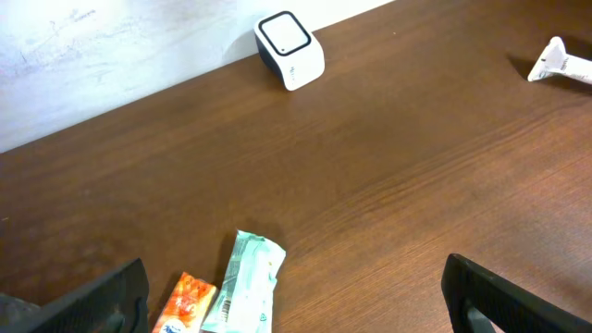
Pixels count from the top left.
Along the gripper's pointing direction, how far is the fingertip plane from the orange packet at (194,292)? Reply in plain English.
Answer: The fingertips would come level with the orange packet at (194,292) after a forward move of 185 millimeters.
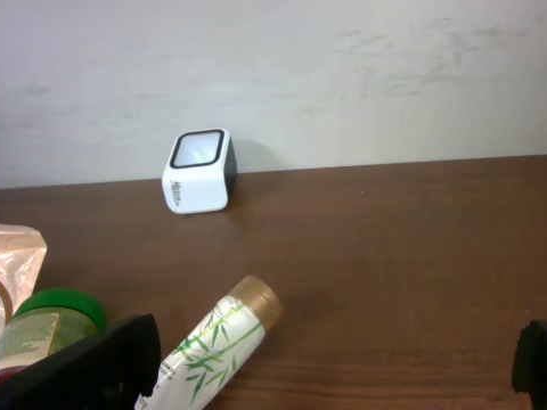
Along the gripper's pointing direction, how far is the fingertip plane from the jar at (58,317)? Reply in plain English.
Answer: The fingertips would come level with the jar at (58,317) after a forward move of 145 millimeters.
